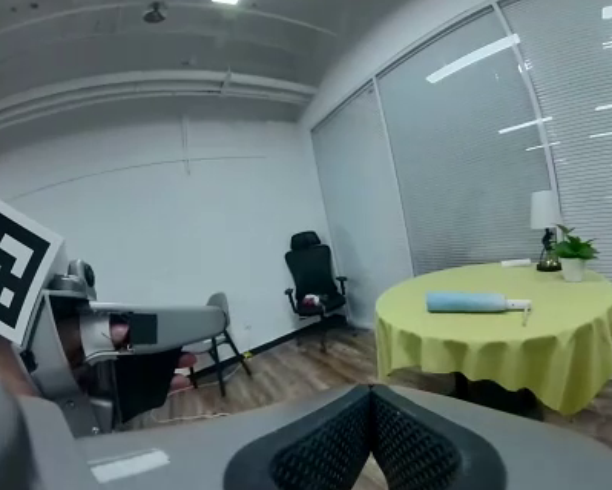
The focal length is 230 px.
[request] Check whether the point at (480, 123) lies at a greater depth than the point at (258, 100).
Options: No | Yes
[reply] No
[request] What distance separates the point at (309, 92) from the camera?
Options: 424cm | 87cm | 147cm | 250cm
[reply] 250cm
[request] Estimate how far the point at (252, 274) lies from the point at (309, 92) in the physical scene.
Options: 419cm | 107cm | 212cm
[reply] 212cm
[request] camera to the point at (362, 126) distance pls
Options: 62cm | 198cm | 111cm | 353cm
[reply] 198cm
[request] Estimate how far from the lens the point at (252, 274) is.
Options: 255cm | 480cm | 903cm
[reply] 255cm
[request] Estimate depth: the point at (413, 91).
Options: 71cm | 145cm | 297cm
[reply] 145cm
